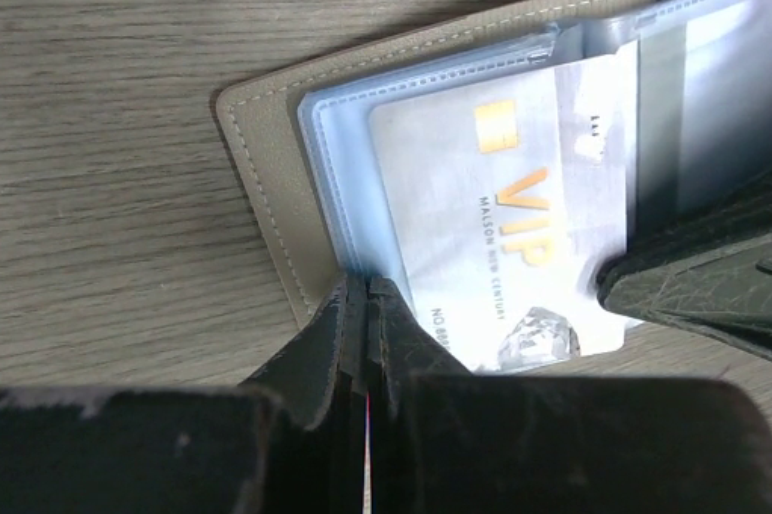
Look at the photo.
I'm curious, is the pale credit card seen at (502, 170) wider than 3.6in? Yes or no?
No.

The camera is staying still. Which way should the pale credit card seen at (502, 170) move so it's centred from side to side in the photo?
Left.

Which way must the pale credit card seen at (502, 170) move to reach the card holder seen at (253, 109), left or right?
Left.

